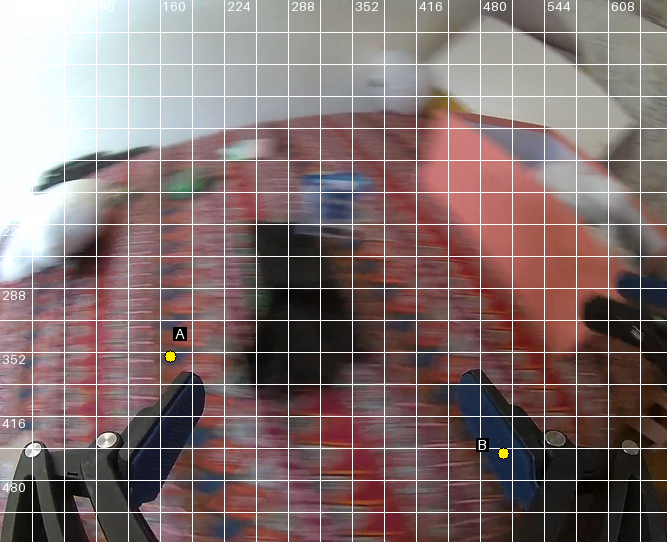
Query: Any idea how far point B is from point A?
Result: 28.0 cm
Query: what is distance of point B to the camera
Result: 5.4 cm
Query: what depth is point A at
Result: 22.1 cm
